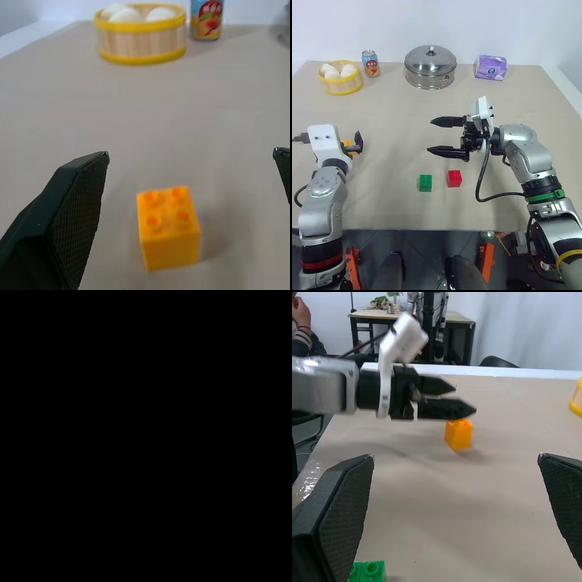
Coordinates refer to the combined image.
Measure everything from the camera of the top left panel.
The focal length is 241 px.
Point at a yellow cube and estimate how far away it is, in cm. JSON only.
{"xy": [168, 227], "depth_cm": 12.7}
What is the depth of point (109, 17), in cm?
41.6
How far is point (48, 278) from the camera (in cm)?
6.0
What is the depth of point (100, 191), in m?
0.09
